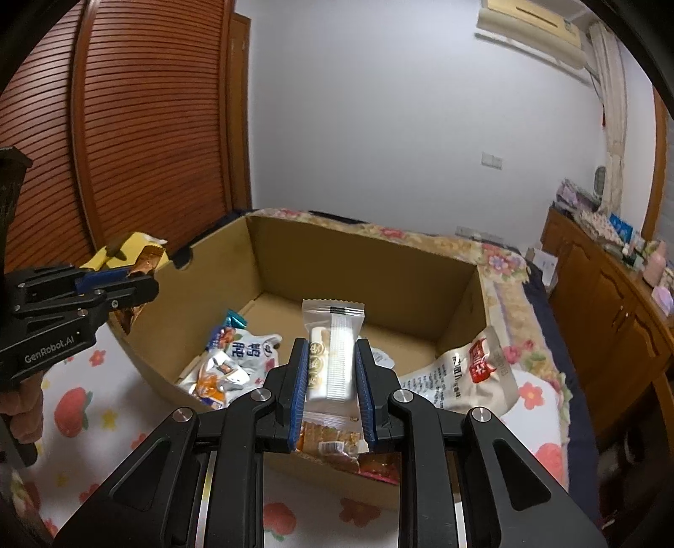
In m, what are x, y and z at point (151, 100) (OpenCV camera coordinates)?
(-0.613, -0.612, 0.568)

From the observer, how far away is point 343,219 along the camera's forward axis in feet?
4.479

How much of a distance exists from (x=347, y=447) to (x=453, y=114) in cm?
199.2

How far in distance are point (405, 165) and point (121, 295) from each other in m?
1.956

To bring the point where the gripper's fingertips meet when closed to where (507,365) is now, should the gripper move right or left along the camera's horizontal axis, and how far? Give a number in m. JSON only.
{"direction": "right", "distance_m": 0.110}

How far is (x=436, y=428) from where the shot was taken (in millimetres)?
61

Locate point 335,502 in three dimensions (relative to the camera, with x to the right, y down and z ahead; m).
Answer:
(0.005, 0.191, 0.161)

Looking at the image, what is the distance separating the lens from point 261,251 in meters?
0.361

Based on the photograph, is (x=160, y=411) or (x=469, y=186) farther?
(x=469, y=186)

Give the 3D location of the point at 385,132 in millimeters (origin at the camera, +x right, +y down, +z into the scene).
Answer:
(403, -1073, 1645)

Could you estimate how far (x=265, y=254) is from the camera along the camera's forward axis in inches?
14.20

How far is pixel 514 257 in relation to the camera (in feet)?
3.461

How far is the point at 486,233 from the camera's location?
1.792 metres

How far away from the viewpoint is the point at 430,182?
5.732 ft

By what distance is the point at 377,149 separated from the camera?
5.708 feet

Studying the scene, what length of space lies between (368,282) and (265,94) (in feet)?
7.048

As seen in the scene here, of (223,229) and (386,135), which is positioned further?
(386,135)

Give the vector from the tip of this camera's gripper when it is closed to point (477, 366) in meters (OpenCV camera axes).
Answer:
(0.096, 0.021, 0.015)

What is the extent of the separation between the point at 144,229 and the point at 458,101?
197.5 cm

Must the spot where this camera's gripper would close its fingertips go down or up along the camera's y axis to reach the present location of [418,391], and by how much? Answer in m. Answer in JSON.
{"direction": "down", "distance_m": 0.045}

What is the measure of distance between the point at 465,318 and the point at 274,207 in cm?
225.9

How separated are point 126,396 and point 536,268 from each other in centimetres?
151.1

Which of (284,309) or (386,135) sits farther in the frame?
(386,135)

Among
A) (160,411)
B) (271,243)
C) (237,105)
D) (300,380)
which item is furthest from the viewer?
(237,105)

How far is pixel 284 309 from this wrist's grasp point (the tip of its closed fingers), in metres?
0.248

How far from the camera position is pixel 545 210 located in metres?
1.480

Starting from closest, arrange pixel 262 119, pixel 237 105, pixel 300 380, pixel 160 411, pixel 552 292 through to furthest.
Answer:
pixel 300 380, pixel 160 411, pixel 552 292, pixel 237 105, pixel 262 119
